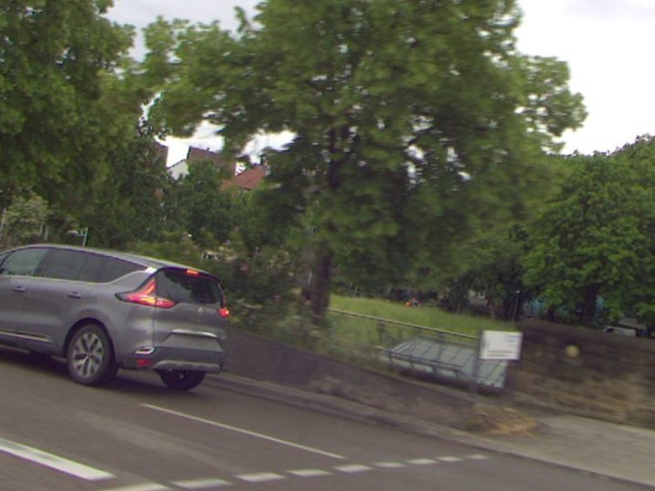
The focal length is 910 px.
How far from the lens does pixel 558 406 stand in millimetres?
16050

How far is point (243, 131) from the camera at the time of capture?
1489cm

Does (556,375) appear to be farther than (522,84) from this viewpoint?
Yes

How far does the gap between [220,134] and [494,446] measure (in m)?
6.72

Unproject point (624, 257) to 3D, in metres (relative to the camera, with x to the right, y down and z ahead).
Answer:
(22.48, 0.89, 67.94)

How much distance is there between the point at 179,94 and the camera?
13.6 meters

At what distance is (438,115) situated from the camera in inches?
576

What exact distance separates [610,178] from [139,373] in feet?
221

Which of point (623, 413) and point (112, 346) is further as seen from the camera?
point (623, 413)

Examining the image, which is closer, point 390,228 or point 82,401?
point 82,401

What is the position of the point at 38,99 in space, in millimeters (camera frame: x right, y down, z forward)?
(-6016, -2914, 19165)

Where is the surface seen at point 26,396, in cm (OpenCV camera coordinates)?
(-310, 151, 943)

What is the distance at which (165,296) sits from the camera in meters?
10.8

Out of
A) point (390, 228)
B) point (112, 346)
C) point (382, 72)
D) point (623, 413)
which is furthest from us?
point (623, 413)

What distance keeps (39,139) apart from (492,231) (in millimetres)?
10810

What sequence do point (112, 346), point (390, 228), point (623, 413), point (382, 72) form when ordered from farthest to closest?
point (623, 413)
point (390, 228)
point (382, 72)
point (112, 346)

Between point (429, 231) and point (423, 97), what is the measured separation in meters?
2.14

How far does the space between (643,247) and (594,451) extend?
6140cm

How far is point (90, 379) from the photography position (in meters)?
12.0

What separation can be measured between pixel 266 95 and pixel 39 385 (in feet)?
18.5

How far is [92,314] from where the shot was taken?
36.4 feet

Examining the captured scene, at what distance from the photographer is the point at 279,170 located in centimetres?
1483

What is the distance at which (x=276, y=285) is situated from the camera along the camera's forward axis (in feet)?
53.7
